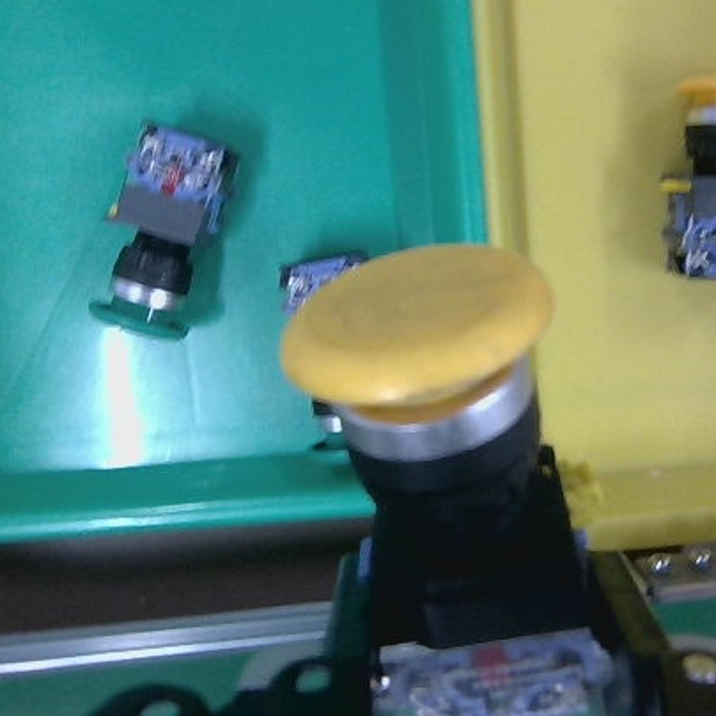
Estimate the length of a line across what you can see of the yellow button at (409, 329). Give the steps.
Real size: about 4.0 cm
Opposite edges: (281, 361), (550, 294)
Size in the image = sqrt((550 - 281)^2 + (361 - 294)^2) = 277 px
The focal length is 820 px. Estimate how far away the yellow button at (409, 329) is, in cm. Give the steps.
Distance from the camera = focal length * real size / size in the image = 820 * 4.0 / 277 = 11.8 cm
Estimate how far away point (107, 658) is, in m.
0.29
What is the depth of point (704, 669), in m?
0.11
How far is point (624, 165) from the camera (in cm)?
34.3
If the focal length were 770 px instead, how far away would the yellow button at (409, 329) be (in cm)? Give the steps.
Distance from the camera = focal length * real size / size in the image = 770 * 4.0 / 277 = 11.1 cm
